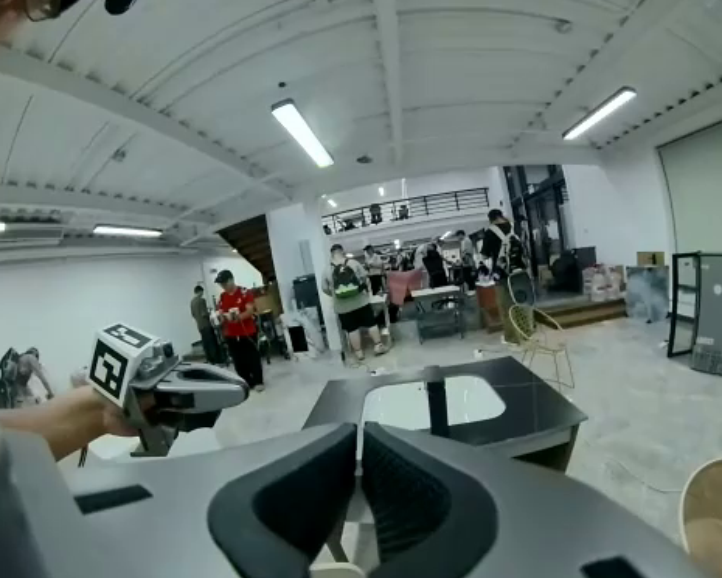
### Where along the depth axis is the point at (505, 258), counting from the camera?
2.44 m

### If I drew a straight line from the point at (435, 428) to the point at (229, 462), how long would it be?
0.56 m

### Camera distance of the point at (435, 428)?
0.49 m

### Could you work out the distance between the point at (312, 317) and the point at (410, 300)?
1.67 m

### Find the depth of the point at (312, 317).
3.82 m

### is the camera less than 4.3 m away from the point at (475, 132)
Answer yes or no.
Yes

### the camera and the point at (229, 462) more than 0.025 m apart? Answer yes or no.
Yes

### Checking: how far is the point at (410, 300) from my camera right now?
3.94 m

